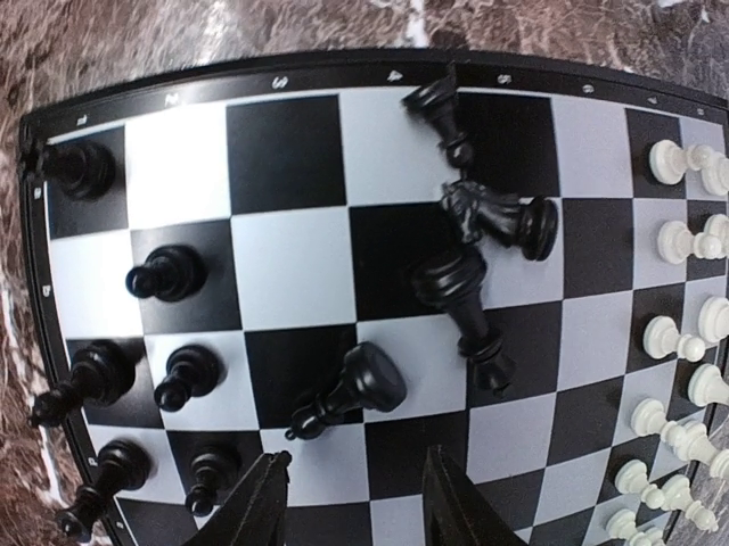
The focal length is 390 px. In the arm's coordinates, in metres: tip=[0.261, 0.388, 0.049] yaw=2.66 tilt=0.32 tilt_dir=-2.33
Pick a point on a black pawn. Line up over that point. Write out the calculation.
Black pawn: at (370, 383)
Where the gripper would land: (350, 437)
Error right in the picture ≈ 0.004 m
Error up in the picture ≈ 0.024 m
Picture right, in the arm's axes = (cos(yaw), sin(yaw)) = (cos(2.66), sin(2.66)) = (-0.886, 0.463)
Picture up, in the arm's axes = (-sin(yaw), cos(yaw)) = (-0.463, -0.886)
Move = error right × picture right + error up × picture up = 0.004 × (-0.886, 0.463) + 0.024 × (-0.463, -0.886) = (-0.015, -0.019) m
Goal = tip + move = (0.261, 0.388) + (-0.015, -0.019) = (0.246, 0.369) m
Length of the move = √((-0.015)² + (-0.019)²) = 0.024 m
Lined up to begin with (within 0.02 m)? 0.024 ≥ 0.02, so no
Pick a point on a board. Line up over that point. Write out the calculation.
Board: at (300, 179)
Where the gripper would land: (350, 437)
Error right in the picture ≈ -0.013 m
Error up in the picture ≈ 0.076 m
Picture right, in the arm's axes = (cos(yaw), sin(yaw)) = (cos(2.66), sin(2.66)) = (-0.886, 0.463)
Picture up, in the arm's axes = (-sin(yaw), cos(yaw)) = (-0.463, -0.886)
Move = error right × picture right + error up × picture up = -0.013 × (-0.886, 0.463) + 0.076 × (-0.463, -0.886) = (-0.024, -0.073) m
Goal = tip + move = (0.261, 0.388) + (-0.024, -0.073) = (0.237, 0.315) m
Length of the move = √((-0.024)² + (-0.073)²) = 0.077 m
Lined up to begin with (within 0.02 m)? 0.077 ≥ 0.02, so no
